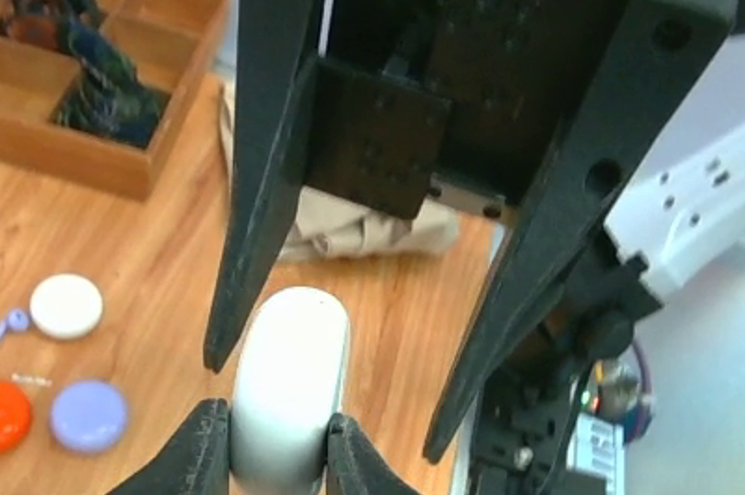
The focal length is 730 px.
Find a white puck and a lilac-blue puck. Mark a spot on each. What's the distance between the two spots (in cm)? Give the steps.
White puck: pixel (67, 304), depth ~ 50.6 cm
Lilac-blue puck: pixel (88, 417), depth ~ 46.2 cm
Offset across the image ~ 7.8 cm
Depth offset = 50.6 - 46.2 = 4.4 cm
Total distance = sqrt(offset across the image**2 + depth offset**2) = sqrt(7.8**2 + 4.4**2) = 9.0 cm
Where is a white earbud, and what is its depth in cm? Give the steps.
Pixel: (295, 356)
Edges: (235, 390), (339, 408)
Size in pixels = sqrt((339 - 235)**2 + (408 - 390)**2) = 106 px
True size ~ 2.1 cm
Distance from the camera = focal length * true size / size in pixels = 730 * 2.1 / 106 = 14.5 cm
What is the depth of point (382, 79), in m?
0.20
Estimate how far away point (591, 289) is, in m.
0.46
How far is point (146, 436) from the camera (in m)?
0.48
